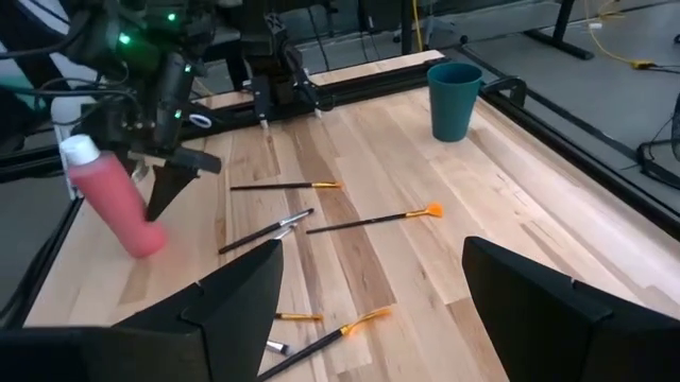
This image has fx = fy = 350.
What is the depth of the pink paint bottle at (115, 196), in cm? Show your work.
Real span: about 16.6 cm
Opposite edges: (68, 138), (159, 250)
Span in pixels = sqrt((159 - 68)^2 + (250 - 138)^2) = 144 px
Depth = focal length * real span / span in pixels = 350 * 16.6 / 144 = 40.3 cm
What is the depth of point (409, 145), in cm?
57.0
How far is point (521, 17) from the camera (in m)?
3.503
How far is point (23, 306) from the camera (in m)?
0.401
